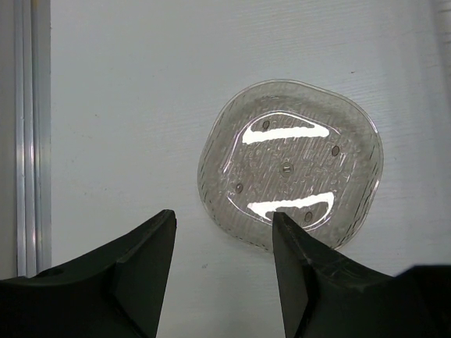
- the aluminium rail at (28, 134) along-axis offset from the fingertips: 17.7 cm
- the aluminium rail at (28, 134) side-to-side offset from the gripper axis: 22.7 cm left
